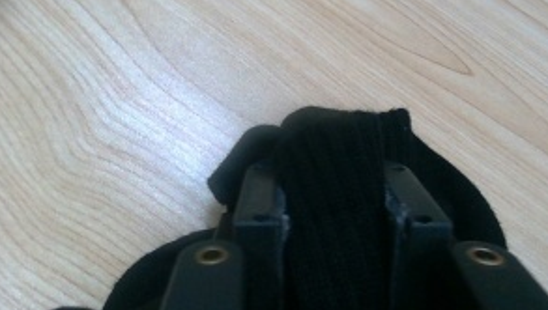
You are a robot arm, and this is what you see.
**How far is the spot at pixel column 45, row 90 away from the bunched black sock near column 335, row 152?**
8.7 centimeters

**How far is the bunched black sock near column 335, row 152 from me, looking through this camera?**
9.1 centimeters

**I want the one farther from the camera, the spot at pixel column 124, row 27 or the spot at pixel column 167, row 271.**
the spot at pixel column 124, row 27

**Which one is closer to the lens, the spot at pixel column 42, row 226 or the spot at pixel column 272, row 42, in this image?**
the spot at pixel column 42, row 226

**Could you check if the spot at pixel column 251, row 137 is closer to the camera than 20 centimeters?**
yes

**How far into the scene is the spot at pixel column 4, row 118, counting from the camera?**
11.4 centimeters

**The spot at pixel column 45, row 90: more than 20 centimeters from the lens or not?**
no

